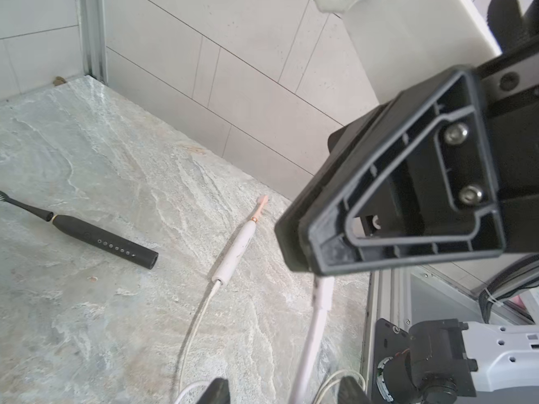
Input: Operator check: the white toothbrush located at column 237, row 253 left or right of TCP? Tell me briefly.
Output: Confirmed: left.
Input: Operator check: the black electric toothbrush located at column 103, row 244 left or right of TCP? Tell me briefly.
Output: Should be left.
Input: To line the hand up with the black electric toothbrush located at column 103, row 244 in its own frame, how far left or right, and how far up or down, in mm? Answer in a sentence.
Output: Move 239 millimeters to the left and 91 millimeters down.
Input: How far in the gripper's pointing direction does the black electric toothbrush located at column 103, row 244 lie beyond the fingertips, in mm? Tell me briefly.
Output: 252 millimeters more.
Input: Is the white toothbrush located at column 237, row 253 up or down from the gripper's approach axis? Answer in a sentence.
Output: In the end effector's frame, the vertical direction toward the white toothbrush located at column 237, row 253 is down.
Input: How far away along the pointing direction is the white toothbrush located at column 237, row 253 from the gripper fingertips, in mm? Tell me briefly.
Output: Roughly 306 millimeters.
